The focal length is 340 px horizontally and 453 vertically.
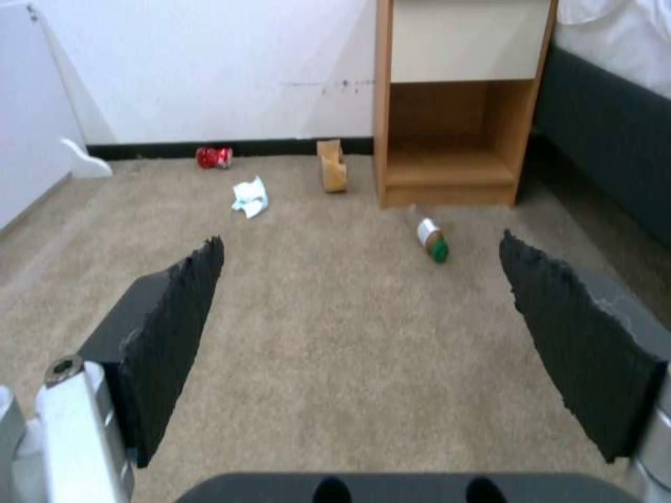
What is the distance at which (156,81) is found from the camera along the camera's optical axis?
115.8 centimetres

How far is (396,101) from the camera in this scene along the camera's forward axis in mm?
1153

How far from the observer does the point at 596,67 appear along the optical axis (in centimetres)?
69.2

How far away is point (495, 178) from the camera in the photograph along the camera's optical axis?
0.969 meters

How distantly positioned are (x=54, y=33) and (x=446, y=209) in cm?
132.5

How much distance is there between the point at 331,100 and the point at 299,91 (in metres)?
0.113

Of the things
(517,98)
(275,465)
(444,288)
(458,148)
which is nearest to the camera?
(275,465)

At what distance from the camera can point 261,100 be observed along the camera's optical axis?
1.183 meters

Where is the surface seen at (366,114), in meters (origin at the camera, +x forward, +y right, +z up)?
(1.198, 0.103, 0.371)

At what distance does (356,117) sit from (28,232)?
3.400ft

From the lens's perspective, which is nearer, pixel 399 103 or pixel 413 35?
pixel 413 35

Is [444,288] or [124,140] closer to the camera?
[444,288]

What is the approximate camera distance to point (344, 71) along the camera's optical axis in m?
1.135

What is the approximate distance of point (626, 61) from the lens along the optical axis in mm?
612

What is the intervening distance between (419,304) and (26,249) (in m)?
1.039

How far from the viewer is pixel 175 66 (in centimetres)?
113.7

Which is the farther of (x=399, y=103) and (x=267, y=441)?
(x=399, y=103)

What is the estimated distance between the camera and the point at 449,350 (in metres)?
0.654

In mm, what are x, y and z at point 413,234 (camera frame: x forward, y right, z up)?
(917, 205, 39)

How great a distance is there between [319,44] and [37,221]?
3.116 ft

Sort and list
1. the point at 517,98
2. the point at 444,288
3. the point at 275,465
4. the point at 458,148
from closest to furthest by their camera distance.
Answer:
the point at 275,465
the point at 444,288
the point at 517,98
the point at 458,148

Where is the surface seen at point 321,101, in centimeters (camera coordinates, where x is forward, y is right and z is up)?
(118.2, -5.5, 39.9)

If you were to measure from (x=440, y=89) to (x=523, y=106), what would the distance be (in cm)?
30.9
